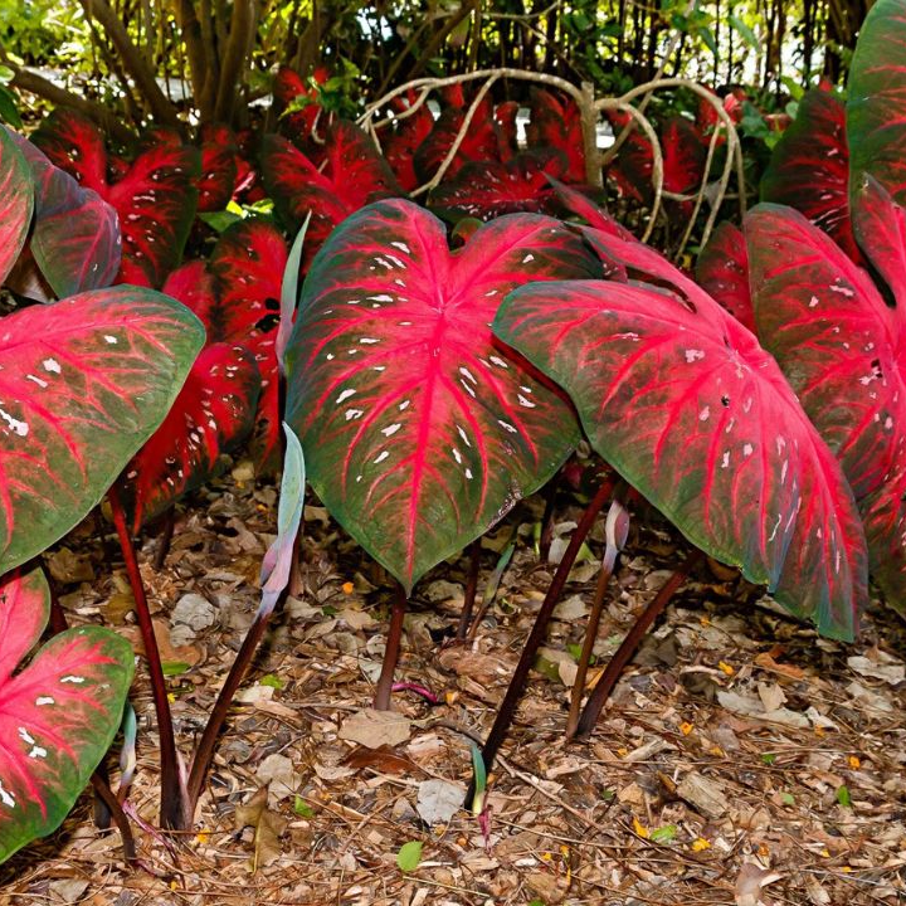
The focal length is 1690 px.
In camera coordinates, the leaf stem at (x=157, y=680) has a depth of thirty-three inches.
